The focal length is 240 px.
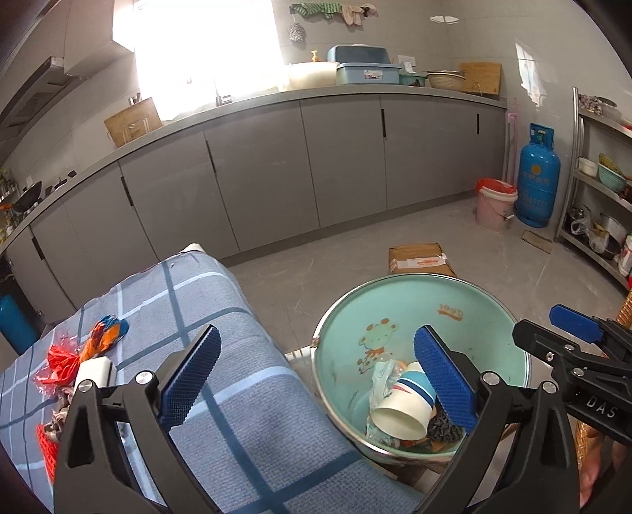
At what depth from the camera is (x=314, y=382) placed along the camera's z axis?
0.19 meters

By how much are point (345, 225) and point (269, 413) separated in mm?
1204

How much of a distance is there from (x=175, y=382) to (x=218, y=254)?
118.0 centimetres

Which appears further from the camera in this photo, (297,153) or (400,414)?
(297,153)

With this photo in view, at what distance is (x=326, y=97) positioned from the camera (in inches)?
35.77

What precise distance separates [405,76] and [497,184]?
0.86 metres

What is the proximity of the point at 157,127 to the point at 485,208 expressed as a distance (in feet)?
6.48

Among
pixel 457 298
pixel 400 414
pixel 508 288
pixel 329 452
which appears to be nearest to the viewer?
pixel 329 452

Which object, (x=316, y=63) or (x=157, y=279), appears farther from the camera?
(x=316, y=63)

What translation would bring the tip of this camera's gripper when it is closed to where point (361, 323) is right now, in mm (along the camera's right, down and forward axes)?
(57, 46, 168)

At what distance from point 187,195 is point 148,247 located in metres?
0.35

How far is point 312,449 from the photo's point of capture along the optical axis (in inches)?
5.41

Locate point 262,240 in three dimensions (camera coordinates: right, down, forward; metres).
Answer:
(-0.272, -0.094, 1.200)

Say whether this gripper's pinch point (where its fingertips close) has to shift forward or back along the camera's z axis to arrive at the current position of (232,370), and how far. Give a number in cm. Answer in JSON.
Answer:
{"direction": "forward", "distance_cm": 7.3}

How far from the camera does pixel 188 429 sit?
5.98 inches

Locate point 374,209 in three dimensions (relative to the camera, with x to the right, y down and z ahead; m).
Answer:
(0.320, -0.279, 1.307)

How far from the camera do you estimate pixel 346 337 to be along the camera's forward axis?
283mm

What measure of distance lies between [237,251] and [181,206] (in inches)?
14.28

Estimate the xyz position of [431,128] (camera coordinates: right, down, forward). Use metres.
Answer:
(0.654, -0.744, 1.130)

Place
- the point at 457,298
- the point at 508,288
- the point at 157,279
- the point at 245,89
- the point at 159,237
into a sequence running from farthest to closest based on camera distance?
the point at 245,89, the point at 159,237, the point at 508,288, the point at 157,279, the point at 457,298

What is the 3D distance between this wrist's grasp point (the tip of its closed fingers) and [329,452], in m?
0.10

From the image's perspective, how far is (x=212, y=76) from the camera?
1008 mm

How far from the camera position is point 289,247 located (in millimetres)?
1292

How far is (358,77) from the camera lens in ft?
3.55

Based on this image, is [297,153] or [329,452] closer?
[329,452]

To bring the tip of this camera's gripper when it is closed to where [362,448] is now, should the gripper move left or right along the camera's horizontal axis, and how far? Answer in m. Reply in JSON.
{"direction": "right", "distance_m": 0.034}

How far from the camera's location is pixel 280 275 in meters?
1.13
